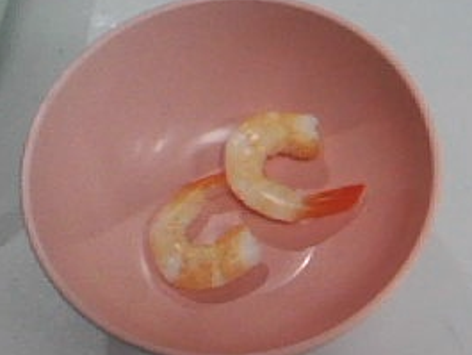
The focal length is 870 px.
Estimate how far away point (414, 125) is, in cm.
29.8
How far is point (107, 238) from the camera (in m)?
0.32
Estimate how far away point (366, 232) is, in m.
0.31
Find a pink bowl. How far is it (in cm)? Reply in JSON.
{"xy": [139, 115], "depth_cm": 31.7}
